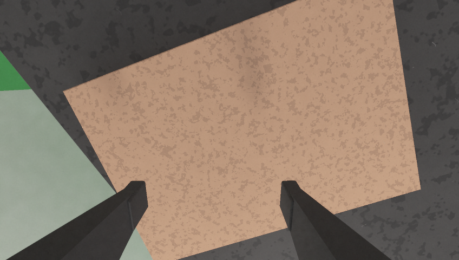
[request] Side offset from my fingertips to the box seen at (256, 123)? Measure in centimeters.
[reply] right by 3.2
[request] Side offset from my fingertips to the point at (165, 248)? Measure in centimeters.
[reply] left by 5.0
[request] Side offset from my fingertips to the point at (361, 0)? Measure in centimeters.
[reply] right by 10.2
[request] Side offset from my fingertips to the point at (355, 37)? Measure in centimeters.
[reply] right by 10.1
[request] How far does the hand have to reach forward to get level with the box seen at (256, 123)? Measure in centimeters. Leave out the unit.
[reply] 4.4
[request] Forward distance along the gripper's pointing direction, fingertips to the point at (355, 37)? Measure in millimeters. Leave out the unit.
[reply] 45
